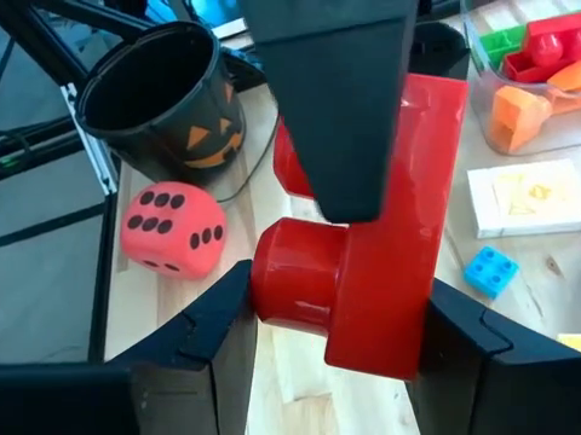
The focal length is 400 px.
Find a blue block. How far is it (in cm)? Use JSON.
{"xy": [492, 270], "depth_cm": 33.4}
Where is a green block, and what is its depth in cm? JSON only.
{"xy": [502, 42], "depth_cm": 43.7}
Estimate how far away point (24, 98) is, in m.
2.55
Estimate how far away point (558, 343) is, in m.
0.06
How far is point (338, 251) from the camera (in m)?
0.09
